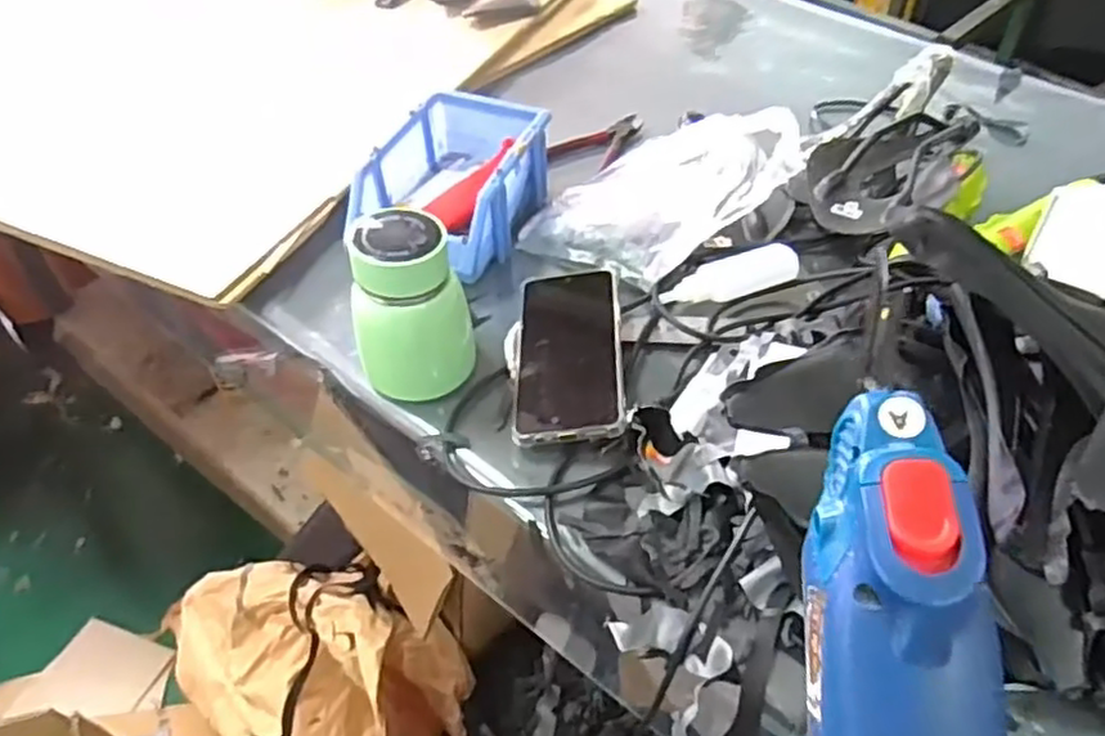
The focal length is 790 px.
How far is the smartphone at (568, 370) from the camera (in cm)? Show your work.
Edges: (560, 274), (572, 442)
Actual size across the line of sight: about 12.3 cm
Apparent size = sqrt((572 - 560)^2 + (442 - 274)^2) = 168 px
Distance = focal length * actual size / apparent size = 790 * 12.3 / 168 = 57.8 cm
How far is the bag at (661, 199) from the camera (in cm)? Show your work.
Edges: (571, 265), (794, 115)
Actual size across the line of sight: about 21.2 cm
Apparent size = sqrt((794 - 571)^2 + (265 - 115)^2) = 269 px
Distance = focal length * actual size / apparent size = 790 * 21.2 / 269 = 62.3 cm
